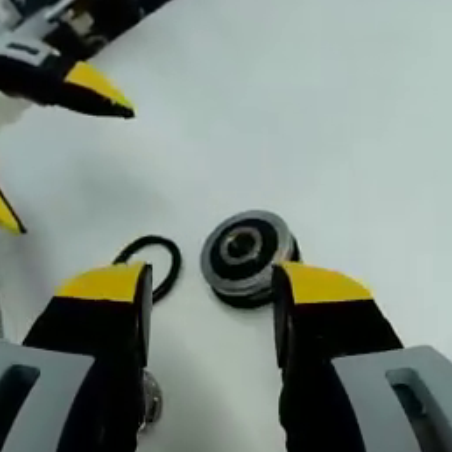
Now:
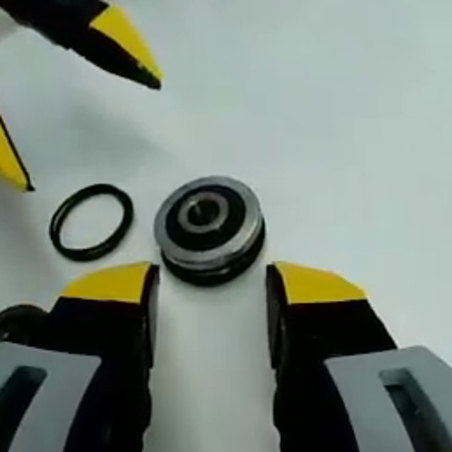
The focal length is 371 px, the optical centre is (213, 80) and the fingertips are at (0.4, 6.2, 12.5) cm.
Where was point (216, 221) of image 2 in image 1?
[253, 251]
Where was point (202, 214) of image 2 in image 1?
[239, 247]
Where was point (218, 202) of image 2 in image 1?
[252, 234]
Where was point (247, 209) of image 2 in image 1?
[279, 235]
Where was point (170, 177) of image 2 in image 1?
[207, 218]
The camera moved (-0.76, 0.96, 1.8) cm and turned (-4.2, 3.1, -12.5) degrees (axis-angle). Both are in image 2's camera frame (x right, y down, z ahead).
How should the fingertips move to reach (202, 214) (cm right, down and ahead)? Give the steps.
Same point in image 1: (239, 247)
Lens distortion: significant, but it mostly cancels in the depth
Corrected for the turn = (239, 247) rotated by (4.2, -3.1, 12.5) degrees = (186, 215)
Disparity in x = 186 − 202 = -16 px
Pixels from centre = 186 − 213 = -27 px
Depth = (focal length × move right − pixels from centre × move ahead) ÷ disparity = (371 × (-0.76) − (-27) × 1.8) ÷ (-16) = (-281.96 − (-48.6)) ÷ (-16) = -233.36 ÷ (-16) = 14.6 cm
Right of the camera ≈ -0.5 cm
Down from the camera ≈ 5.5 cm
Offset = (right, down, depth) − fingertips = (-0.5, 5.5, 14.6) − (0.4, 6.2, 12.5) = (-0.9, -0.7, 2.1) cm
Would the fingertips close on that exact spot? no
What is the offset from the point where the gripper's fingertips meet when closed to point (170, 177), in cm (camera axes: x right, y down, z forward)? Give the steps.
Same point in image 1: (207, 218)
Lens distortion: small
Corrected for the turn = (207, 218) rotated by (4.2, -3.1, 12.5) degrees = (161, 182)
Disparity in x = 161 − 170 = -9 px, too small to triangulate
Depth by eye ≈ 18.3 cm
Right of the camera = (x − centre x) × depth ÷ focal length = (170 − 213) × 18.3 ÷ 371 = -2.1 cm
Down from the camera = (y − centre y) × depth ÷ focal length = (177 − 80) × 18.3 ÷ 371 = 4.8 cm
Offset = (right, down, depth) − fingertips = (-2.1, 4.8, 18.3) − (0.4, 6.2, 12.5) = (-2.5, -1.4, 5.8) cm
Would the fingertips close on that exact spot? no
